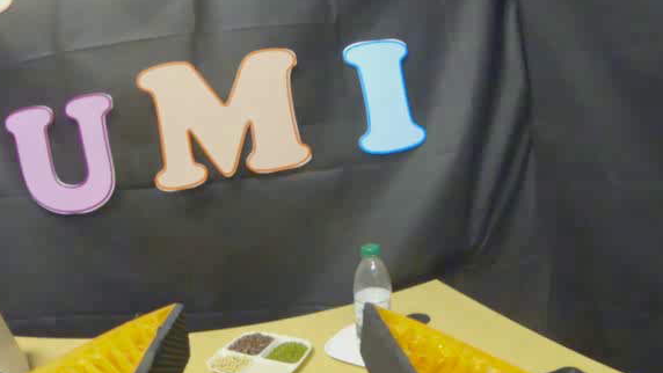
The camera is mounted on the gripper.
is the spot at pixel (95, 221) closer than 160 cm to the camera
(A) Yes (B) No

(A)

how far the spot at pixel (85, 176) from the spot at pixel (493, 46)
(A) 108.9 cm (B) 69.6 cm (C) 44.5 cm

(A)

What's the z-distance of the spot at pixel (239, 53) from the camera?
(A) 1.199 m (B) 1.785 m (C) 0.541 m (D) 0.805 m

(D)

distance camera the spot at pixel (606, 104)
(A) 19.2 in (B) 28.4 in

(B)

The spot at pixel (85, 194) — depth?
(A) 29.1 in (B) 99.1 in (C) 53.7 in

(A)

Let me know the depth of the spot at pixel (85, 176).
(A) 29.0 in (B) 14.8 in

(A)

